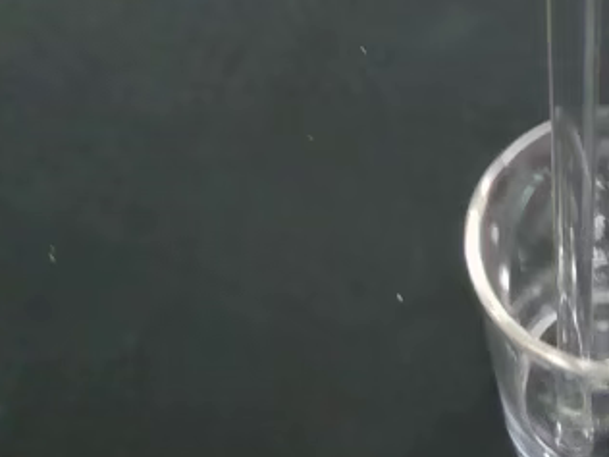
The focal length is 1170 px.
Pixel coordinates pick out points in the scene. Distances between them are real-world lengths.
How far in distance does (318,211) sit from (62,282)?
8.7cm

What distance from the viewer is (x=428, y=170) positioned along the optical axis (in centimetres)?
39.1

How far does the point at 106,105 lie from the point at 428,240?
13.4cm

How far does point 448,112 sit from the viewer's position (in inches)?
15.83

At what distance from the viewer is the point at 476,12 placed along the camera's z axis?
42.3cm

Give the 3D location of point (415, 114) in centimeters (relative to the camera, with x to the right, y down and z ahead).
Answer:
(3.8, -3.9, 40.4)

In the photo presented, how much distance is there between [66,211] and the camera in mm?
412

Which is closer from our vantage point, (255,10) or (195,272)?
(195,272)

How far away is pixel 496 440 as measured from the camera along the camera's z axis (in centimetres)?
33.7

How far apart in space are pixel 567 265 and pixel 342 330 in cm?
8.1

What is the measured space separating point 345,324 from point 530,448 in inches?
3.30

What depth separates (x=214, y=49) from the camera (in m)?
0.438

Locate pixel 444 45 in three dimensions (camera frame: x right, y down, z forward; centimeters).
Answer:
(5.0, -6.6, 41.8)

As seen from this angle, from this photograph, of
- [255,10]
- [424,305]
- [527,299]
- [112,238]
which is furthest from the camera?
[255,10]

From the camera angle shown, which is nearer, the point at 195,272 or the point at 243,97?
the point at 195,272

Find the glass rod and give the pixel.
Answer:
(567, 118)

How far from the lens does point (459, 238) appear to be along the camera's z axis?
37.5 cm

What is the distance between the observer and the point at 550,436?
283 millimetres
